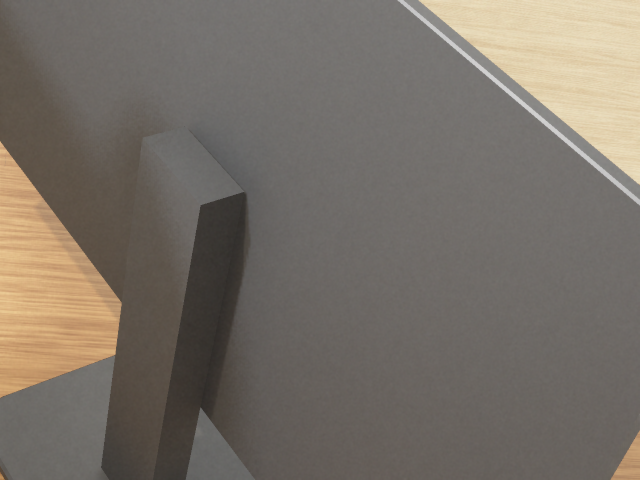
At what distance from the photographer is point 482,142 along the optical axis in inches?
17.16

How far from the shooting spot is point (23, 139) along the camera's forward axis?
0.792 meters

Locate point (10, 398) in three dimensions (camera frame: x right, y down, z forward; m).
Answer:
(-0.206, 0.106, 0.797)

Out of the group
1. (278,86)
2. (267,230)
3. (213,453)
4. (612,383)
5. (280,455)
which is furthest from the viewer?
(213,453)

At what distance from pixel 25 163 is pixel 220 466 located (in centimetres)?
24.0

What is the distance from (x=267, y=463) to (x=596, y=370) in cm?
26.4

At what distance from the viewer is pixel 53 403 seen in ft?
2.627

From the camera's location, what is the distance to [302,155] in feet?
1.746

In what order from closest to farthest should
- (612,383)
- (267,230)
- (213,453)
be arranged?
(612,383) → (267,230) → (213,453)

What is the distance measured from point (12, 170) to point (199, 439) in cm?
31.2

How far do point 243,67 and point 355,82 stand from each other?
0.272ft

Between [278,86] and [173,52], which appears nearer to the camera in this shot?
[278,86]

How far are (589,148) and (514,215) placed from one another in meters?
0.043

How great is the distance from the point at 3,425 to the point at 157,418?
15.6 centimetres

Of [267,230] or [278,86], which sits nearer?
[278,86]

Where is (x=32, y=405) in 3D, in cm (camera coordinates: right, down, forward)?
(-19.1, 11.0, 79.6)

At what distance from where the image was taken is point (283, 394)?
606 mm

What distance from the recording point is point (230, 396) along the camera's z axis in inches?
25.76

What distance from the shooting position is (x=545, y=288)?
43.1 cm

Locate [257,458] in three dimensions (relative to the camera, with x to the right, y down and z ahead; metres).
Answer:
(-0.034, 0.119, 0.649)

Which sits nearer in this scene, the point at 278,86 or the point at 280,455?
the point at 278,86

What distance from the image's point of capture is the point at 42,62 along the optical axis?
2.401 ft

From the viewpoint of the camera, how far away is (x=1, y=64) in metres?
0.786
